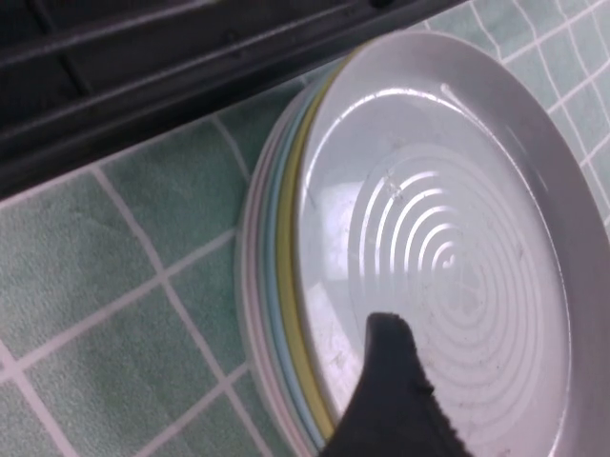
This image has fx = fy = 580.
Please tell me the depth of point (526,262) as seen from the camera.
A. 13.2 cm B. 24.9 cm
B
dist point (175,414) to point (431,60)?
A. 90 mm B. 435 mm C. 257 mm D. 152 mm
D
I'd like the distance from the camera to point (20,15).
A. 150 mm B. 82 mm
A
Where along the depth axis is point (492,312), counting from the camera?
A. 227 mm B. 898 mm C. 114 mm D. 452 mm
A
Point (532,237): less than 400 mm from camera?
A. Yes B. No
A
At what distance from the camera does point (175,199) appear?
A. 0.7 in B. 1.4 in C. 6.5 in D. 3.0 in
C
